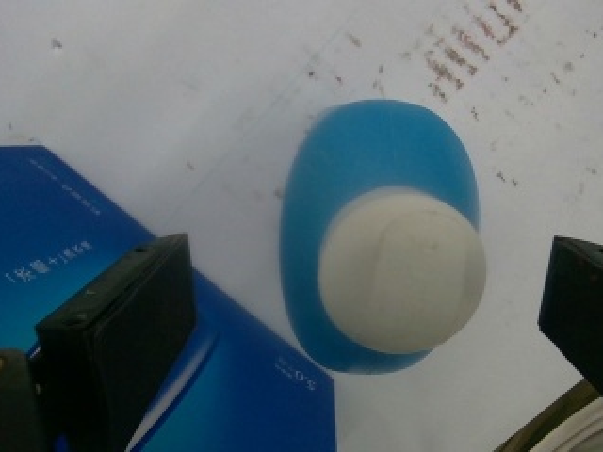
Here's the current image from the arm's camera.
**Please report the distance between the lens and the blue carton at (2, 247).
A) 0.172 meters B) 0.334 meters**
A

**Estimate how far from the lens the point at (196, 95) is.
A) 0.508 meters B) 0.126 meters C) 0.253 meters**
C

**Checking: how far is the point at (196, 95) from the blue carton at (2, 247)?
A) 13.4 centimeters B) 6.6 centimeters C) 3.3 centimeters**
A

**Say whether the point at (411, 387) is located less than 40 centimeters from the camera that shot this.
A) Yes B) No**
A

